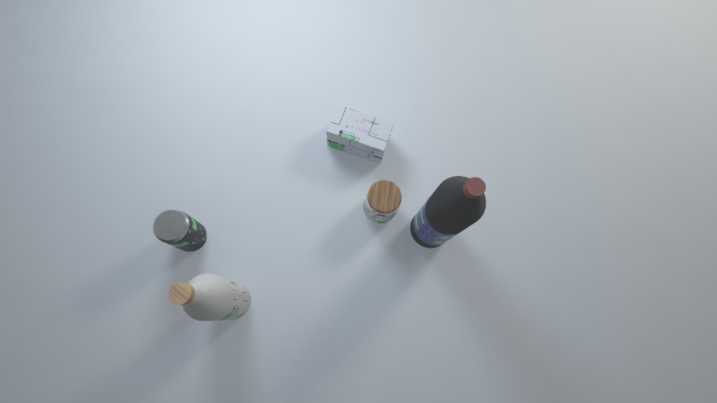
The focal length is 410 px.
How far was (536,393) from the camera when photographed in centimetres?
83.1

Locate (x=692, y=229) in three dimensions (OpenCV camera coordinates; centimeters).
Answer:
(77.5, 6.4, 94.6)

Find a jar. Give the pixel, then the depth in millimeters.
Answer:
[382,201], 822 millimeters

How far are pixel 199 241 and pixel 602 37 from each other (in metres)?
1.125

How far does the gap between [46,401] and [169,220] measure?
0.422 m

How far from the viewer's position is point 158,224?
75.8cm

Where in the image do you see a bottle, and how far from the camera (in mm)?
(211, 297), 631 mm

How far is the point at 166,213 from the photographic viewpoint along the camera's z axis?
0.765 m

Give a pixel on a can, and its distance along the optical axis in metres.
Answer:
(179, 230), 0.757 metres

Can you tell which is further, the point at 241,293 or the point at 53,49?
the point at 53,49

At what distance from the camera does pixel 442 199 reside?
0.670 meters

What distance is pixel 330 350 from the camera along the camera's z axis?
0.831 metres

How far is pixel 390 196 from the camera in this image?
2.710 ft

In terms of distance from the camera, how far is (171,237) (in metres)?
0.753

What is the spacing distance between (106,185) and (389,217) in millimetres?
625

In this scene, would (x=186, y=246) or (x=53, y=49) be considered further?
(x=53, y=49)

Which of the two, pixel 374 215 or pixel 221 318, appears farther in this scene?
pixel 374 215

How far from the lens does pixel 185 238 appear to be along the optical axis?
2.528 ft

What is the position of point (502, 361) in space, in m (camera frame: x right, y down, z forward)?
(0.297, 0.330, 0.844)

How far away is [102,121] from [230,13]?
15.90 inches
